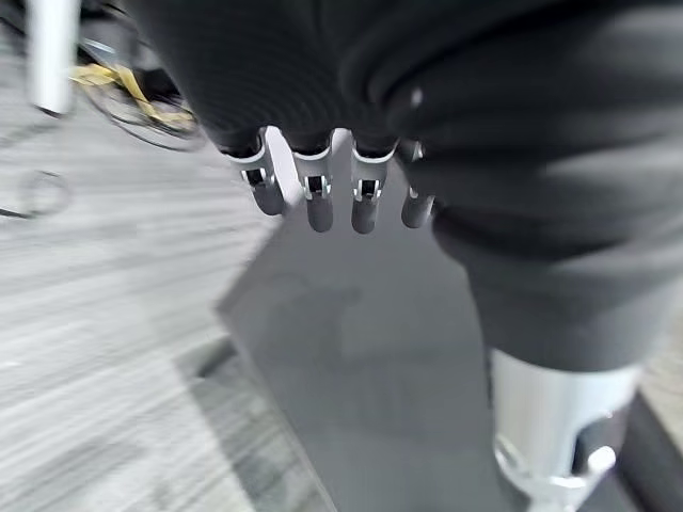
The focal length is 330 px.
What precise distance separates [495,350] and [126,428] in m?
0.651

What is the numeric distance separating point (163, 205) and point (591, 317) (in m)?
0.874

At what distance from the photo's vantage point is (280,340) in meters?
0.435

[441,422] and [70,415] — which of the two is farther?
[70,415]

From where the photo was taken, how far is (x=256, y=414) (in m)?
0.684

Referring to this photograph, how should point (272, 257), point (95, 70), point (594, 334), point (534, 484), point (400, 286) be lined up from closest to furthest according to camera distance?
point (594, 334)
point (534, 484)
point (400, 286)
point (272, 257)
point (95, 70)

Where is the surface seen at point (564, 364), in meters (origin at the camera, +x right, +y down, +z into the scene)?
(0.046, 0.019, 0.073)

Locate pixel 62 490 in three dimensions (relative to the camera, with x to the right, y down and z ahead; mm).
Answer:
(-404, 302, 468)

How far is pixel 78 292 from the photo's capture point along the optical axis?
595 millimetres

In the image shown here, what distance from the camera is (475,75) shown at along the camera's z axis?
4.8cm

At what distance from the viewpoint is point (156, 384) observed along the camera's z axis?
600 mm

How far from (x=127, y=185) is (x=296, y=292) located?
1.975 ft

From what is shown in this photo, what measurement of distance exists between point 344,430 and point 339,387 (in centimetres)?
5.6

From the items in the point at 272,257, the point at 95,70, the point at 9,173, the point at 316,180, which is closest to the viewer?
the point at 316,180

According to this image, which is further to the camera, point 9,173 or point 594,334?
point 9,173

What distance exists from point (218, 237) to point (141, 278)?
0.206m

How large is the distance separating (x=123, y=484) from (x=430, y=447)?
487mm

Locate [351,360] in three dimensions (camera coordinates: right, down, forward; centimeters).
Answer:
(0.2, 9.1, 36.2)

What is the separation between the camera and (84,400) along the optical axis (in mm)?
530

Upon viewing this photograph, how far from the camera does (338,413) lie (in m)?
0.395

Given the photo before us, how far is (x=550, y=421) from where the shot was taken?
8.4 cm

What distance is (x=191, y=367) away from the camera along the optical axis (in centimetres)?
64.9

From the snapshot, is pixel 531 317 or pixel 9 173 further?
pixel 9 173
